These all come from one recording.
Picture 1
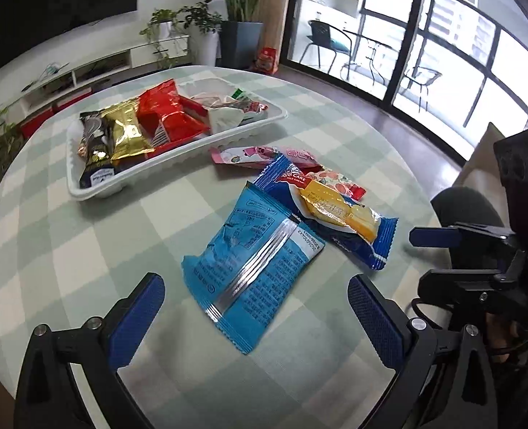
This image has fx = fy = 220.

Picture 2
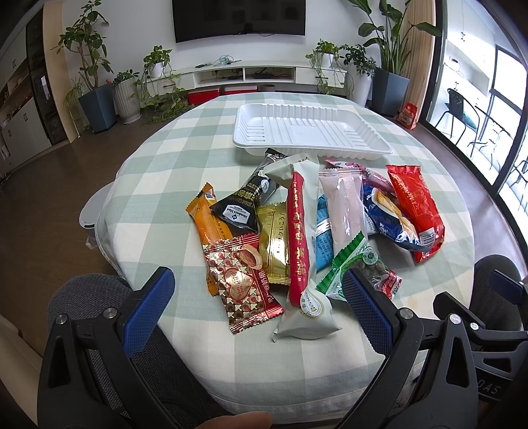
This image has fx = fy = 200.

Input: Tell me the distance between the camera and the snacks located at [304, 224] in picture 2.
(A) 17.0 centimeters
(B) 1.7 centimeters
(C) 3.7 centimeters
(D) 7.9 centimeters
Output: (A)
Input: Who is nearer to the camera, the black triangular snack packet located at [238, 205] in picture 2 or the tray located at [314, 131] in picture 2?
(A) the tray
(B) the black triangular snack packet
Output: (B)
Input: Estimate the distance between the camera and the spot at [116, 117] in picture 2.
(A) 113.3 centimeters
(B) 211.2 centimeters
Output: (B)
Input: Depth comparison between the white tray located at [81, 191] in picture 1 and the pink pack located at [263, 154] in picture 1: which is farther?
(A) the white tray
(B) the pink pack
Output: (B)
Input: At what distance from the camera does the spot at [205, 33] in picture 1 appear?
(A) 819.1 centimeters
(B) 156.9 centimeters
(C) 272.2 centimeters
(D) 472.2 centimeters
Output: (B)
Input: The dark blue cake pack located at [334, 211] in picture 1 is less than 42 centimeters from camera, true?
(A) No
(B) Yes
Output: (B)
